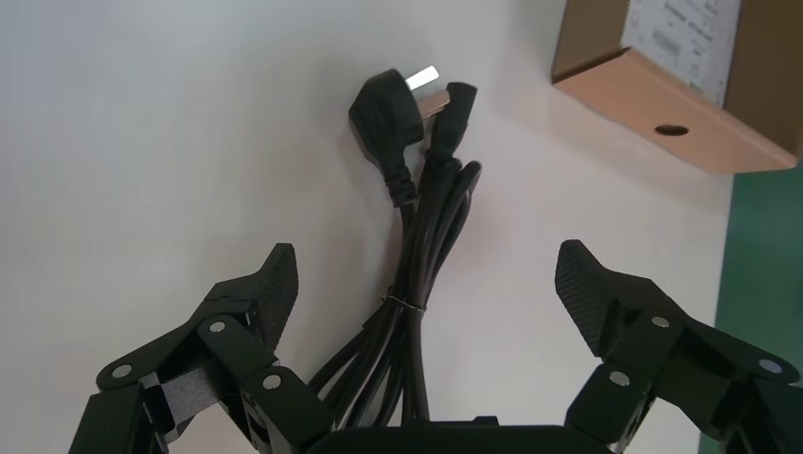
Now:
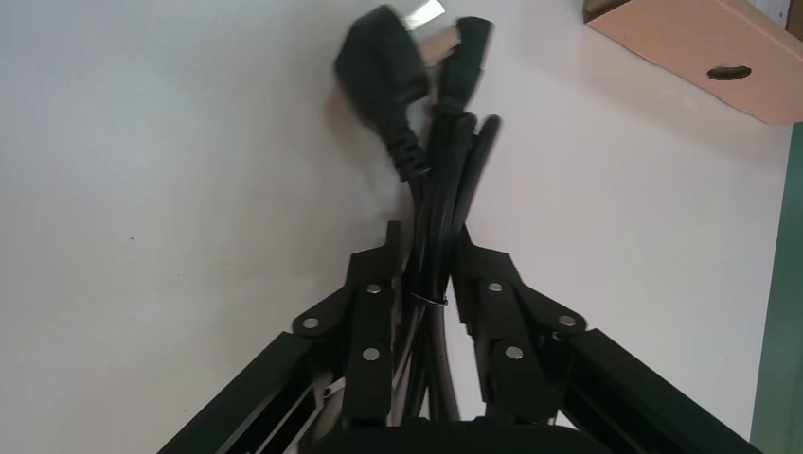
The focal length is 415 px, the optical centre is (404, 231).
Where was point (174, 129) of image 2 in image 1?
[218, 153]
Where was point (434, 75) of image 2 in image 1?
[428, 124]
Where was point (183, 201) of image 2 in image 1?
[219, 212]
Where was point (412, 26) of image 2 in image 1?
[413, 86]
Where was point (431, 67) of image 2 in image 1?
[426, 119]
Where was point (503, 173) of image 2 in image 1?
[480, 203]
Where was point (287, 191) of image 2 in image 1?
[302, 208]
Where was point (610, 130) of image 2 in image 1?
[572, 173]
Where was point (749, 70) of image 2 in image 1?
[687, 129]
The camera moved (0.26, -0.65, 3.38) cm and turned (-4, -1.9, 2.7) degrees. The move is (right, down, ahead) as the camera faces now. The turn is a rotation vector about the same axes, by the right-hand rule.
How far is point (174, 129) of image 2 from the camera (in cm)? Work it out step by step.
Same point in image 1: (218, 153)
Lens distortion: small
Without the rotation = (218, 153) rotated by (4, 1.9, -2.7) degrees = (228, 133)
Shift in x = 228 − 174 = 54 px
Pixels from centre = 228 − 404 = -176 px
Depth = (focal length × move right − pixels from centre × move ahead) ÷ shift = (415 × 0.26 − (-176) × 3.38) ÷ 54 = (107.9 − (-594.88)) ÷ 54 = 702.78 ÷ 54 = 13.0 cm
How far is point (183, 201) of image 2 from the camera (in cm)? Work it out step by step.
Same point in image 1: (219, 212)
Lens distortion: small
Without the rotation = (219, 212) rotated by (4, 1.9, -2.7) degrees = (233, 192)
Shift in x = 233 − 183 = 50 px
Pixels from centre = 233 − 404 = -171 px
Depth = (focal length × move right − pixels from centre × move ahead) ÷ shift = (415 × 0.26 − (-171) × 3.38) ÷ 50 = (107.9 − (-577.98)) ÷ 50 = 685.88 ÷ 50 = 13.7 cm
